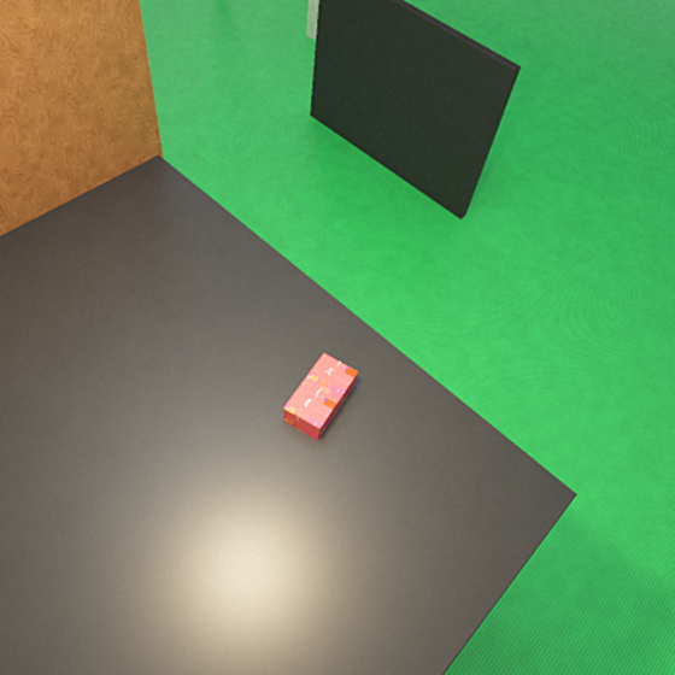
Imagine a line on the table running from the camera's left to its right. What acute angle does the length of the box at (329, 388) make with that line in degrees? 60°.
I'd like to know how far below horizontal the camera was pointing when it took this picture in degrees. 55°.
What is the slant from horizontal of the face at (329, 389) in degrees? 0°.
